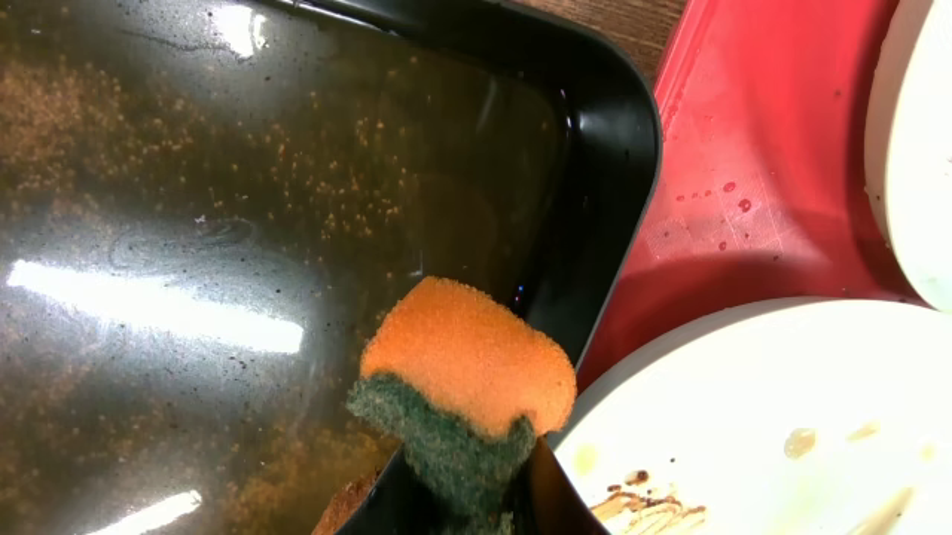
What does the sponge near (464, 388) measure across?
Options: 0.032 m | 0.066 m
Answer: 0.032 m
